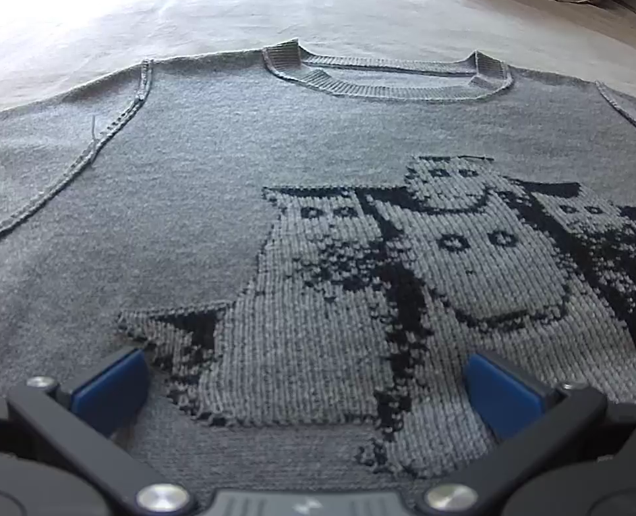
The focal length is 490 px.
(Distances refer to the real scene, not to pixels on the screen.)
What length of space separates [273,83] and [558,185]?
19.1 cm

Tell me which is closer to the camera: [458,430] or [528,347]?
[458,430]

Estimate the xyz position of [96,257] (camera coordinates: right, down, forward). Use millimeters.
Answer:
(-82, 0, 170)

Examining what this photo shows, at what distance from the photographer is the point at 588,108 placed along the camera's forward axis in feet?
1.036

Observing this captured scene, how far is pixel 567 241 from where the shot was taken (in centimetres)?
18.8

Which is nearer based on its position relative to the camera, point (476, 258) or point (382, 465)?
point (382, 465)

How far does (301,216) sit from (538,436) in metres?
0.140

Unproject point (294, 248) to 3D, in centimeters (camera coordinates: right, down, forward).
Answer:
(-0.8, -0.3, 17.9)

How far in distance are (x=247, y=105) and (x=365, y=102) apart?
7.3 centimetres

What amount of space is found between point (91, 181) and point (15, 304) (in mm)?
81

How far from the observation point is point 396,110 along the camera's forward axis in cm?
28.5

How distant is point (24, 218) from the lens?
18.3 centimetres

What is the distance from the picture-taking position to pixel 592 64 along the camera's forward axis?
1.410 feet

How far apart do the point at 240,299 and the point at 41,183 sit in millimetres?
128

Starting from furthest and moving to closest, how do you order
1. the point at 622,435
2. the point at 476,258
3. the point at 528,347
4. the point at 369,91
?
the point at 369,91 > the point at 476,258 > the point at 528,347 > the point at 622,435

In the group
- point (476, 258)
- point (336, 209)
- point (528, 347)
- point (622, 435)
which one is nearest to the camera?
point (622, 435)

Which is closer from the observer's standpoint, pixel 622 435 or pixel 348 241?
pixel 622 435

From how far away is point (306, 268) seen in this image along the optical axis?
172 mm

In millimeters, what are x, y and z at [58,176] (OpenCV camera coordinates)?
(-123, -38, 208)

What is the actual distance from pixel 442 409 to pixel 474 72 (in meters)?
0.317

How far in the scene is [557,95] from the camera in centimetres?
32.8

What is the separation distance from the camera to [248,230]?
187 millimetres

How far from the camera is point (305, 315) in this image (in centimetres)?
15.5
